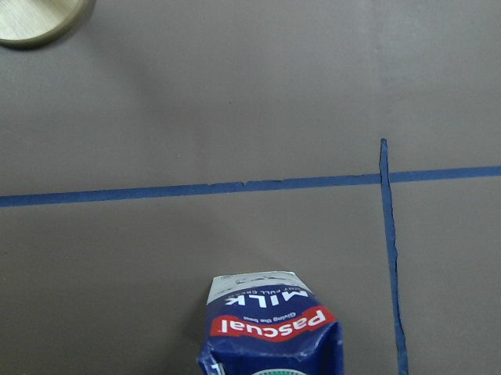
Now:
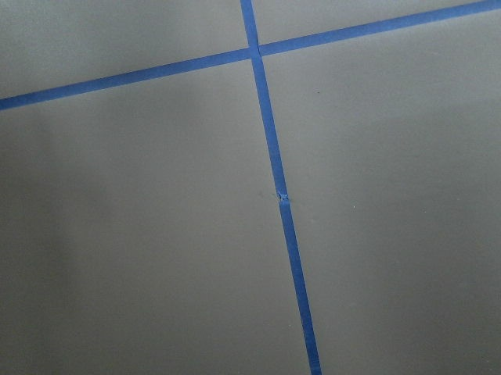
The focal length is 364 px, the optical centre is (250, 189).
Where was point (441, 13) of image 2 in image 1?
[141, 192]
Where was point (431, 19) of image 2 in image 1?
[131, 197]
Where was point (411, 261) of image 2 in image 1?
out of view
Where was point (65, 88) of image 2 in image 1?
out of view
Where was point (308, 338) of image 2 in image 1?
out of view
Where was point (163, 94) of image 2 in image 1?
out of view
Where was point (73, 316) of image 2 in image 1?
out of view
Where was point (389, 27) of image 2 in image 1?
[90, 198]
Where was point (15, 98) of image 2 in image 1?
out of view
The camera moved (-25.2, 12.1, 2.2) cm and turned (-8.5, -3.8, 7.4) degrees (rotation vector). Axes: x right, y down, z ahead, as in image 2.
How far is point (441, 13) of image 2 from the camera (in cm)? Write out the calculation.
Same point in image 1: (141, 192)
Lens distortion: small
Corrected for the turn = (141, 192) rotated by (8.5, 3.8, -7.4) degrees = (164, 151)
Shift in x = 164 - 441 = -277 px
Pixels from centre = 164 - 250 = -86 px
Depth = (focal length × move right - pixels from centre × move ahead) / shift = (364 × (-25.2) - (-86) × 2.2) / (-277) = (-9172.8 - (-189.2)) / (-277) = -8983.6 / (-277) = 32.4 cm
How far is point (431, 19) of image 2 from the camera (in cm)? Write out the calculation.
Same point in image 1: (131, 197)
Lens distortion: small
Corrected for the turn = (131, 197) rotated by (8.5, 3.8, -7.4) degrees = (155, 157)
Shift in x = 155 - 431 = -276 px
Pixels from centre = 155 - 250 = -95 px
Depth = (focal length × move right - pixels from centre × move ahead) / shift = (364 × (-25.2) - (-95) × 2.2) / (-276) = (-9172.8 - (-209)) / (-276) = -8963.8 / (-276) = 32.5 cm
